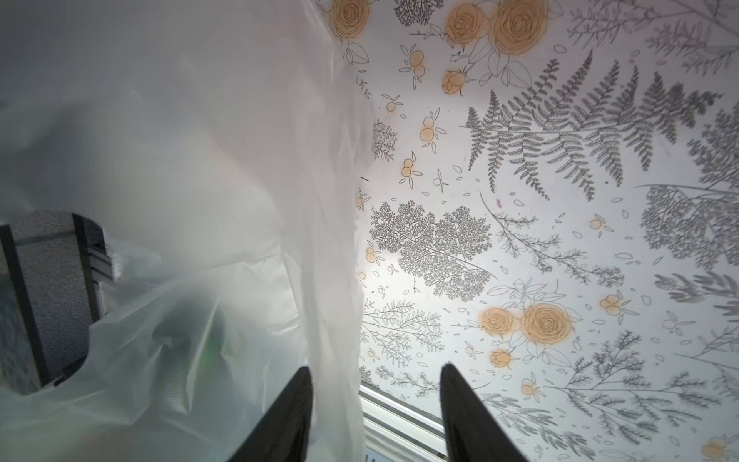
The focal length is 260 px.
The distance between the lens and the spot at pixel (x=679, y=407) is 21.9cm.
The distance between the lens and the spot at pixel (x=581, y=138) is 20.2cm.
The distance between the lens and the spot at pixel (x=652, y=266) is 20.4cm.
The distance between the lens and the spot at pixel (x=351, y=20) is 24.2cm.
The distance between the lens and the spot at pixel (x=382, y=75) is 24.3cm.
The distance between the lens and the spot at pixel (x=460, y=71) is 22.1cm.
